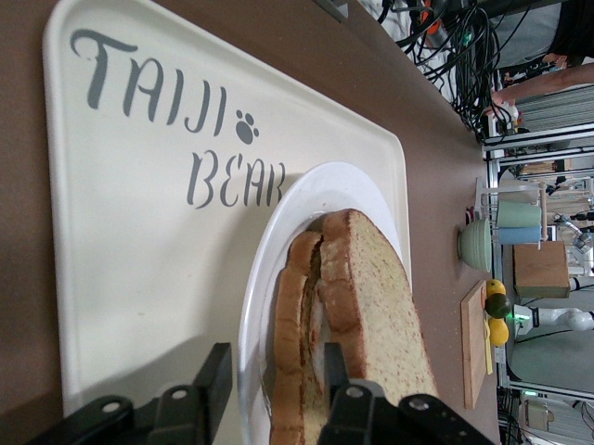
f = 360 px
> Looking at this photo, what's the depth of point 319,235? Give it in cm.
~22.2 centimetres
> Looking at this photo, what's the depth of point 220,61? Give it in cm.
~19.5 centimetres
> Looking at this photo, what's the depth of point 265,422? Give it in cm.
~18.3 centimetres
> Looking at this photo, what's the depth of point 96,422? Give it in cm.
~10.0 centimetres
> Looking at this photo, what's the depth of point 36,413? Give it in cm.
~11.8 centimetres
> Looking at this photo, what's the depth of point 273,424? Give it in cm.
~17.7 centimetres
